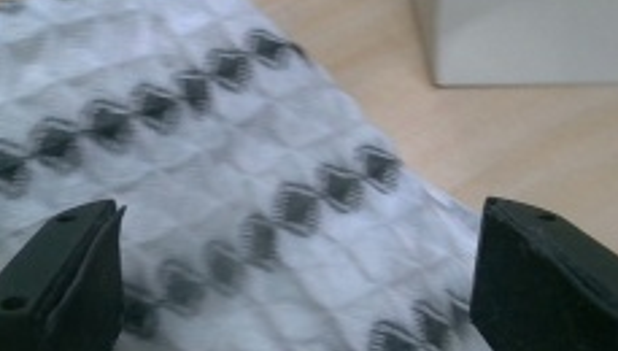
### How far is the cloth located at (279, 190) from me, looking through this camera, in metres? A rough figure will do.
0.14 metres

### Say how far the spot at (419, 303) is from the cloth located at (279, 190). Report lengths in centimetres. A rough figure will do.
4 centimetres

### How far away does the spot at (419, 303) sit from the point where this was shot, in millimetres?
121 millimetres

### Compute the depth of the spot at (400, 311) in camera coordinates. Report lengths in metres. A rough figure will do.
0.13 metres

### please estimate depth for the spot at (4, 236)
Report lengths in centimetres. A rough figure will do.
12 centimetres

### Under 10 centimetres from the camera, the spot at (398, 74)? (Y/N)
N

